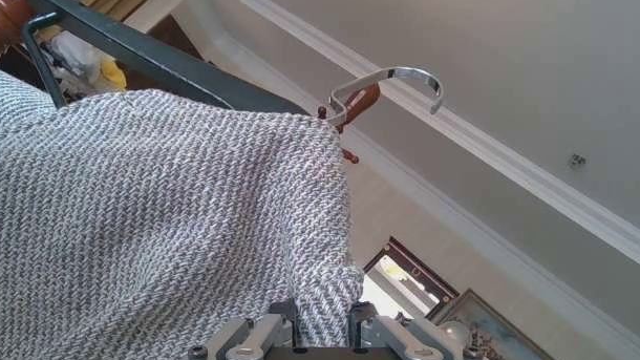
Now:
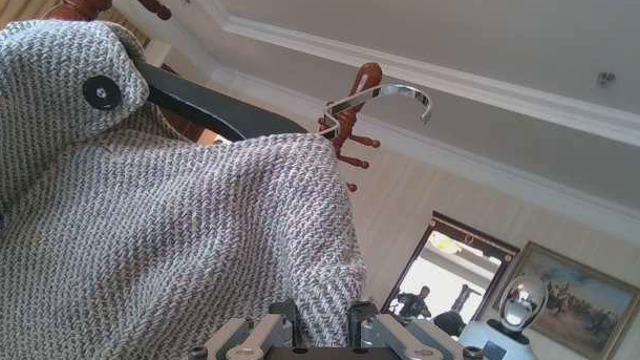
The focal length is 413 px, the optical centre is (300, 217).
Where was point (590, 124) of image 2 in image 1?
[552, 197]
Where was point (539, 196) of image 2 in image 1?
[490, 250]
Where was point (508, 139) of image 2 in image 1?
[477, 189]
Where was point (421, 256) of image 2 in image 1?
[369, 276]
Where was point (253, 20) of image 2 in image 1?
[272, 1]
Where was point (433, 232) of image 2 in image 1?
[385, 256]
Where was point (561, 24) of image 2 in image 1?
[553, 99]
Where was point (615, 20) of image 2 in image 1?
[599, 111]
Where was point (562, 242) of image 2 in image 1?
[498, 298]
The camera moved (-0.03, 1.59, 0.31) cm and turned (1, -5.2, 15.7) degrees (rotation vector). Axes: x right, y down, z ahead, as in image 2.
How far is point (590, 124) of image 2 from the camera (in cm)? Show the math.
In image 1: (552, 197)
Lens distortion: small
With the camera's turn undone = (552, 197) rotated by (-1, 5.2, -15.7) degrees = (590, 126)
Shift in y = 126 − 124 = 2 px, too small to triangulate
Estimated depth ≈ 240.3 cm
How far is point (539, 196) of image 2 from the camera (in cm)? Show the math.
In image 1: (490, 250)
Lens distortion: small
With the camera's turn undone = (490, 250) rotated by (-1, 5.2, -15.7) degrees = (540, 198)
Shift in y = 198 − 196 = 2 px, too small to triangulate
Estimated depth ≈ 333.9 cm
